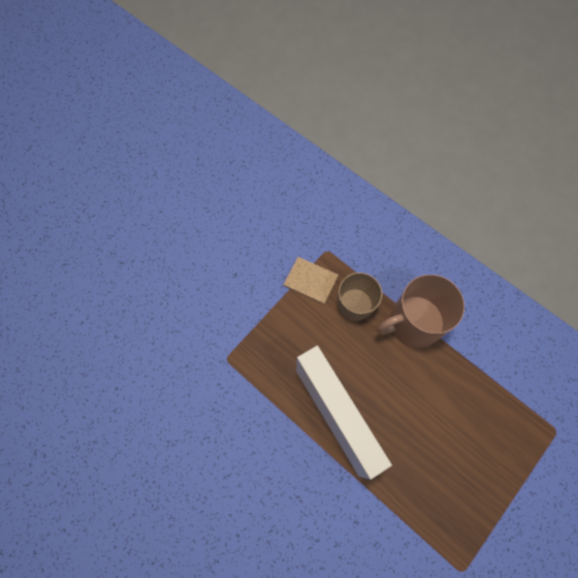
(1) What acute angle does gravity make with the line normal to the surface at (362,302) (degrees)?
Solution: 0
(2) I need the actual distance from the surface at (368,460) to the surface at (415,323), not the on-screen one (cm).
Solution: 23.0
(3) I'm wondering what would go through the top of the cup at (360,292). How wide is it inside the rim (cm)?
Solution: 5.7
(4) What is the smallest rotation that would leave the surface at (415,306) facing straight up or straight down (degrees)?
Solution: 0
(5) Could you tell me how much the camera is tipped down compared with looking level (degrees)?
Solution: 71
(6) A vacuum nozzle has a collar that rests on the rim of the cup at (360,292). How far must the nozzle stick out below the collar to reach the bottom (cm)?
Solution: 5.4
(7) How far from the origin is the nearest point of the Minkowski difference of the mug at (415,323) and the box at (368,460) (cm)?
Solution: 8.9
